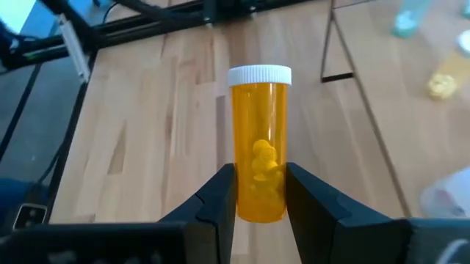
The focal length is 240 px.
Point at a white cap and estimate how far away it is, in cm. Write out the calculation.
Location: (247, 74)
Opposite edges: (228, 75), (290, 74)
Apparent size = sqrt((290 - 228)**2 + (75 - 74)**2) = 62 px
Actual size ~ 2.5 cm
Distance from the camera = focal length * actual size / apparent size = 240 * 2.5 / 62 = 9.7 cm
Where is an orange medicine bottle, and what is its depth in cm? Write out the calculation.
Location: (260, 83)
Opposite edges: (259, 65), (259, 221)
Apparent size = 221 - 65 = 156 px
Actual size ~ 6.2 cm
Distance from the camera = focal length * actual size / apparent size = 240 * 6.2 / 156 = 9.5 cm
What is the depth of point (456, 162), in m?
0.199
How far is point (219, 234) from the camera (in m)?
0.064
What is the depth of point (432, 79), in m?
0.221
